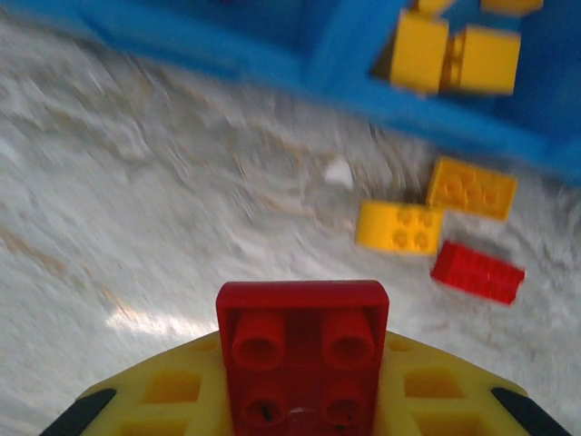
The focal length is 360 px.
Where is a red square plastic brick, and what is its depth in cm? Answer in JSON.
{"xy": [303, 341], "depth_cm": 6.5}
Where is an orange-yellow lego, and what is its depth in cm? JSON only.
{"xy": [463, 186], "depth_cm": 24.5}
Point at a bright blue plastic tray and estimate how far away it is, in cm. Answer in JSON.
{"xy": [318, 49], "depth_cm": 15.5}
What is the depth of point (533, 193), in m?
0.28
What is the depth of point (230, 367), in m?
0.07
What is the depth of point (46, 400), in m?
0.23
